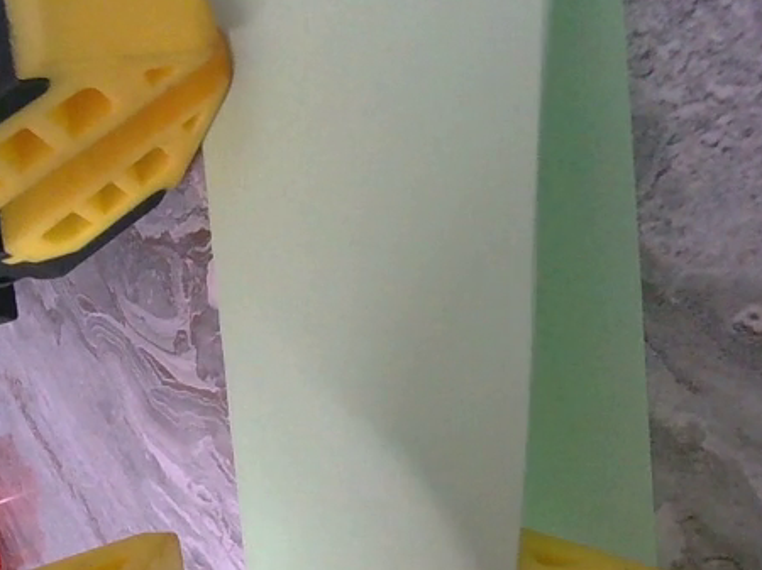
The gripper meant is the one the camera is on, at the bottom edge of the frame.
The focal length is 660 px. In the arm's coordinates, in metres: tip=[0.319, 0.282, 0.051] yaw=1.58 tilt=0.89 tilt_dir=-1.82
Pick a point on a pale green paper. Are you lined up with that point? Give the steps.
Pale green paper: pixel (371, 153)
Where the gripper would land if lowered vertically: (466, 487)
Gap right in the image ≈ -0.021 m
Gap up in the image ≈ 0.056 m
Image right, in the arm's axes = (cos(yaw), sin(yaw)) = (cos(1.58), sin(1.58)) = (-0.009, 1.000)
Image up, in the arm's axes = (-sin(yaw), cos(yaw)) = (-1.000, -0.009)
Move = gap right * image right + gap up * image up = -0.021 * (-0.009, 1.000) + 0.056 * (-1.000, -0.009) = (-0.056, -0.022) m
New position = tip + move = (0.319, 0.282) + (-0.056, -0.022) = (0.263, 0.260) m
Length of the move = sqrt((-0.056)^2 + (-0.022)^2) = 0.060 m
Lined up (within 0.02 m)? 0.060 >= 0.02, so no
